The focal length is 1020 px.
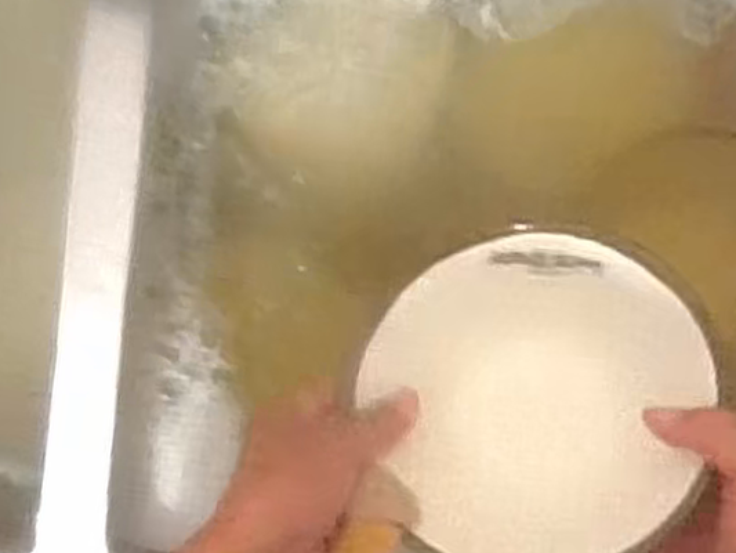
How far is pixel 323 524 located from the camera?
47.7 cm

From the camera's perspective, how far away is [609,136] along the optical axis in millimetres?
713

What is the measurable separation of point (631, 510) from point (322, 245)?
10.44 inches

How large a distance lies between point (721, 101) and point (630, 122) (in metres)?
0.06

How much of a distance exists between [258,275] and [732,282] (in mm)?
316

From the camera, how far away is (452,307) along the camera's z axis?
1.822ft

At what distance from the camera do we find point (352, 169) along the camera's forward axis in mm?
689

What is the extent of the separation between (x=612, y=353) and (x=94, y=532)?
1.029 feet

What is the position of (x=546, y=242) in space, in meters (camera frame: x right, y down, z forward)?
(0.091, -0.016, 0.553)

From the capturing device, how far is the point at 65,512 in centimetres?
59.0

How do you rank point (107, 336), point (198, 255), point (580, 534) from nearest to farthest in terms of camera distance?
1. point (580, 534)
2. point (107, 336)
3. point (198, 255)

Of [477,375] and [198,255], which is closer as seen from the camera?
[477,375]

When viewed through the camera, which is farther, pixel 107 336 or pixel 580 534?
pixel 107 336

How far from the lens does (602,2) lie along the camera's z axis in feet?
2.28

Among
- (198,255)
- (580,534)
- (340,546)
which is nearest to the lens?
(340,546)

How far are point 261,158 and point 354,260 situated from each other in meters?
0.09

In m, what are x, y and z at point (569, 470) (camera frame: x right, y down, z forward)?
(0.104, 0.103, 0.544)

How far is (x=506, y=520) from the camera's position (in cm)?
54.8

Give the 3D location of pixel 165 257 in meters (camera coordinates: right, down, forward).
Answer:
(-0.133, -0.012, 0.657)

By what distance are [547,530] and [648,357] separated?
10.3 centimetres

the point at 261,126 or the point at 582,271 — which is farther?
the point at 261,126

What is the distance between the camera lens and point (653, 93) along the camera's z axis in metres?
0.71

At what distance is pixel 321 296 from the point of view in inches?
26.83
